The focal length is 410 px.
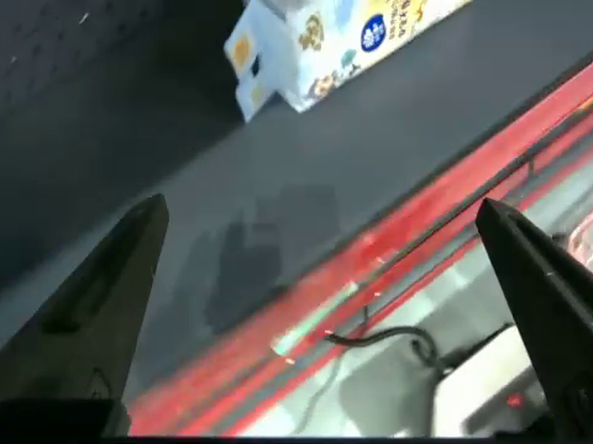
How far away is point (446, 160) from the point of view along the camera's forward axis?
321mm

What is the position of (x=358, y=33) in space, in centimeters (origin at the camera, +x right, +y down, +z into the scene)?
(4.7, -14.3, 30.9)

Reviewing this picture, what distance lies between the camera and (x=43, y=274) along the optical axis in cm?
33.6

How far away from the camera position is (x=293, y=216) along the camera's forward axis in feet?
1.06

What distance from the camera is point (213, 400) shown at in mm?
296

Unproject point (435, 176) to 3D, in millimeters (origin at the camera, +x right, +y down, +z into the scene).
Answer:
(111, -36, 326)

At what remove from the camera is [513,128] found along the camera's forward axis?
0.33 m

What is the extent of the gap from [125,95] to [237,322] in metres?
0.24

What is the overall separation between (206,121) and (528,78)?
27.4 cm

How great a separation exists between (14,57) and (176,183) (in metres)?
0.17

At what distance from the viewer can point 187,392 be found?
294 mm

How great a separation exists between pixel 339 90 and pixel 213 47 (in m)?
0.13

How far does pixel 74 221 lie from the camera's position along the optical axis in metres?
0.35

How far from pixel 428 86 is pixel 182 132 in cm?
21.7

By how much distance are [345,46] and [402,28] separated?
2.49 inches

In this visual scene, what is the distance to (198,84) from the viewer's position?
1.240 feet

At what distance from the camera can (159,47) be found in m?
0.39

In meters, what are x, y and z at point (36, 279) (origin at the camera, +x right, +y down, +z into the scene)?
(-0.219, 0.048, 0.335)
